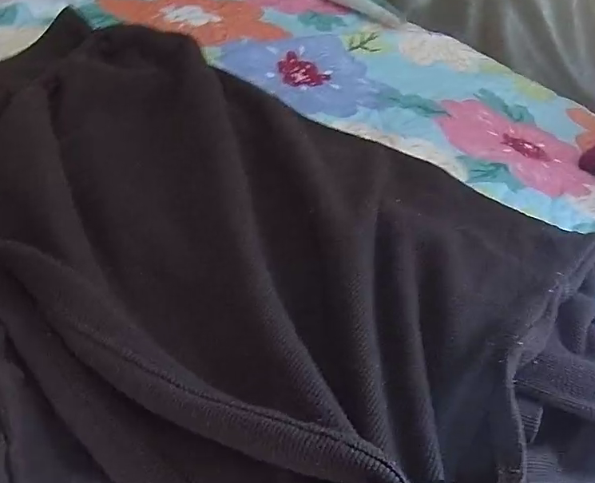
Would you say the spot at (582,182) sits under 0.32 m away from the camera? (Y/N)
N.

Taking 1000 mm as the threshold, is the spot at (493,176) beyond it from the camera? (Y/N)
N.

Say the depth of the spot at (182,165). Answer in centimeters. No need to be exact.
29 cm.

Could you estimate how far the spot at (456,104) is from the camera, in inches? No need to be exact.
21 in.

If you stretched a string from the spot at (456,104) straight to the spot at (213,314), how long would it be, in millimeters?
392 mm.

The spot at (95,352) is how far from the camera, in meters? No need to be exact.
0.19 m.

